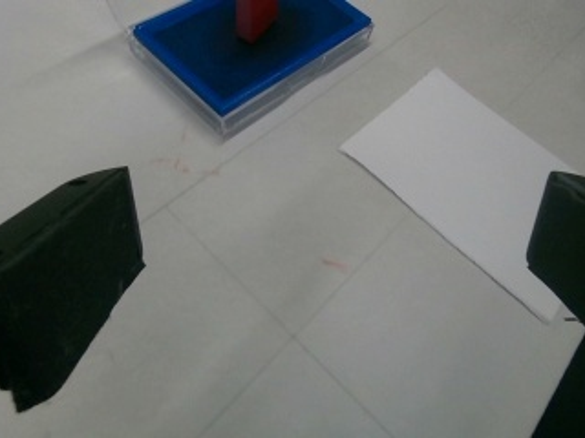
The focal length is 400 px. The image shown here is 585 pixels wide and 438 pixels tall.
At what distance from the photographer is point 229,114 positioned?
0.22 metres

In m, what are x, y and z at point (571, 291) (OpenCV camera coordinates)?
(0.055, 0.014, 0.076)

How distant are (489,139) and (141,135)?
21.4 centimetres

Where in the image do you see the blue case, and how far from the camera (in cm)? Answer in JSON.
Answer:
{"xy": [304, 48], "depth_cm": 24.8}

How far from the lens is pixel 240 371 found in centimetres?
17.3

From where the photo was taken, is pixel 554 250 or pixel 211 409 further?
pixel 211 409

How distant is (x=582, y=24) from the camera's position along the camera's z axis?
0.33 metres

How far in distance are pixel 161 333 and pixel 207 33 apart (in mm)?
178

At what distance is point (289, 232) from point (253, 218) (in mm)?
21

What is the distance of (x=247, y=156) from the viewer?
22.5cm

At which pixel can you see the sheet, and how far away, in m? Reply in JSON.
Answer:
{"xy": [470, 174], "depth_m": 0.238}

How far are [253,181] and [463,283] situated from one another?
4.89 inches

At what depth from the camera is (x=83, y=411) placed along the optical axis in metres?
0.16

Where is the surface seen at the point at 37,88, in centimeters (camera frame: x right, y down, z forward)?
(-14.5, -7.4, 23.0)

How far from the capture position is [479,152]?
0.25 m

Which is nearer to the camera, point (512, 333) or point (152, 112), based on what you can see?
point (512, 333)

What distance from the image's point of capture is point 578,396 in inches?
7.31

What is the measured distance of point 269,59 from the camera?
0.24 m

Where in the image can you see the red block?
(256, 17)

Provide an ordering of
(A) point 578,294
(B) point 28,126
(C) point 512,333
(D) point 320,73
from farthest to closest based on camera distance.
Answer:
(D) point 320,73 > (B) point 28,126 > (C) point 512,333 > (A) point 578,294
